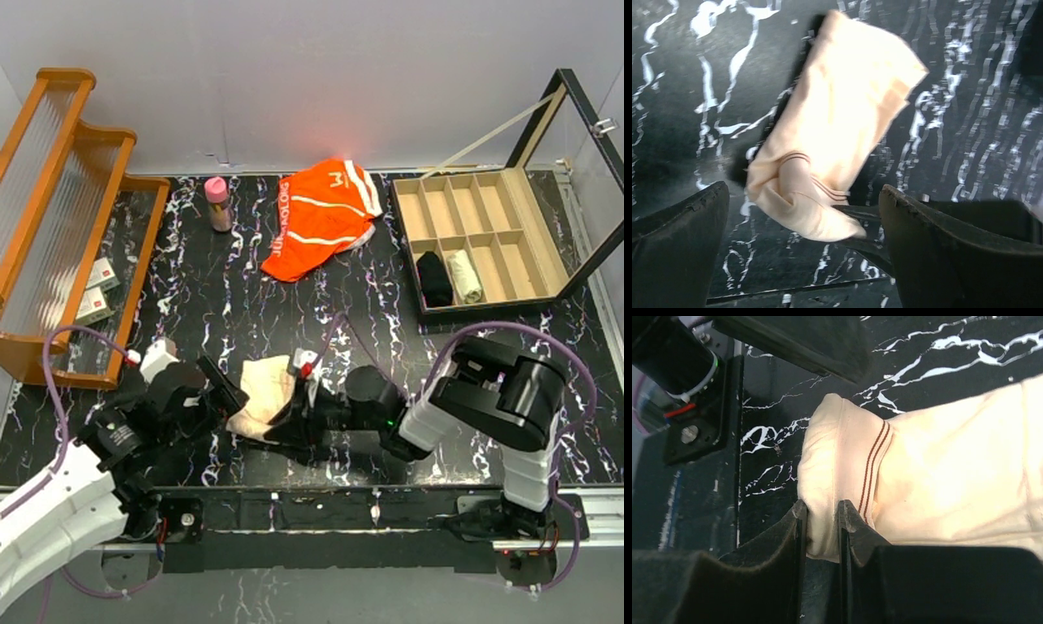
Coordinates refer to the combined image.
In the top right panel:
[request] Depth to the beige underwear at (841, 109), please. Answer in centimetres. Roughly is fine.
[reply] 21 centimetres
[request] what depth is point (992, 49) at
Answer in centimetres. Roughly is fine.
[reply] 35 centimetres
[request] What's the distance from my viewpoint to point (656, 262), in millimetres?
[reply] 73 millimetres
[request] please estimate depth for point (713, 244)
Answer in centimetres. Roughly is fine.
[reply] 12 centimetres
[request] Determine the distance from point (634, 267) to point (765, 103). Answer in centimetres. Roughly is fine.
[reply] 14 centimetres
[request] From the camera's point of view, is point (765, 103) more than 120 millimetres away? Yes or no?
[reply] Yes
